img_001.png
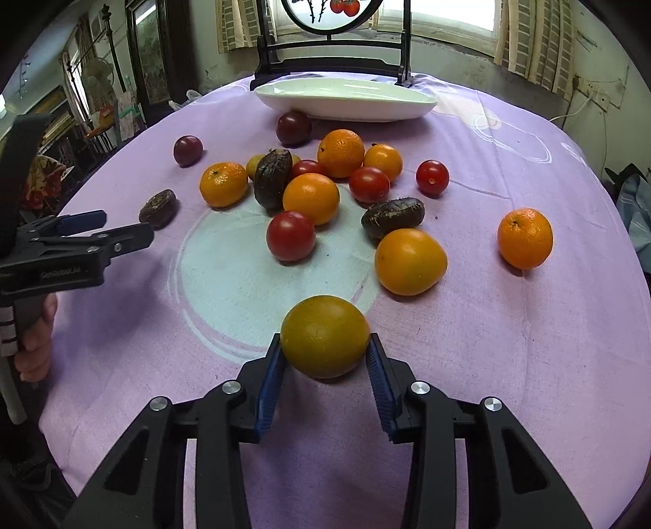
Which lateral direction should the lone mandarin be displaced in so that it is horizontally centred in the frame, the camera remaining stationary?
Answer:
left
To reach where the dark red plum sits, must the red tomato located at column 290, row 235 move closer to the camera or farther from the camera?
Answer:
farther
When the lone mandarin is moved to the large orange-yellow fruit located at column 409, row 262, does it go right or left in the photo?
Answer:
left
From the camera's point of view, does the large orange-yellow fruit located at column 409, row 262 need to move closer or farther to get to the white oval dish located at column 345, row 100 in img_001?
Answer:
farther
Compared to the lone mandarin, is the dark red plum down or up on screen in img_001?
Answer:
up
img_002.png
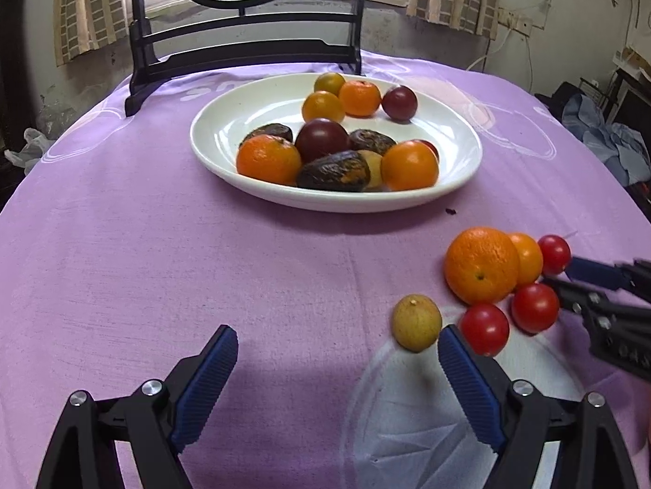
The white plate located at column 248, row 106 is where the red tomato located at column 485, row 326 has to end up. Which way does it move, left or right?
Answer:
left
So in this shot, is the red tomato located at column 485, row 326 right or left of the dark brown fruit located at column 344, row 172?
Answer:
right
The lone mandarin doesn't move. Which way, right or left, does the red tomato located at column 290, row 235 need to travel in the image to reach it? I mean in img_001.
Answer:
right
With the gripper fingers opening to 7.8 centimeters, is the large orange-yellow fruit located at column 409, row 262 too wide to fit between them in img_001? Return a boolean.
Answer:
False
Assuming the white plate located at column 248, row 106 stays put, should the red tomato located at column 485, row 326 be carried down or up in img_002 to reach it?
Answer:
up
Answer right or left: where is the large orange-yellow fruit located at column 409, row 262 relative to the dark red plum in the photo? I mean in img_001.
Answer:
right
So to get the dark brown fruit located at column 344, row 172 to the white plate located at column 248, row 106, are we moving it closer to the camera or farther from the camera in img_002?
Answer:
farther
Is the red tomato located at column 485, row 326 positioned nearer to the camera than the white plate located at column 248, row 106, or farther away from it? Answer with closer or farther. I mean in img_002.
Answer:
closer
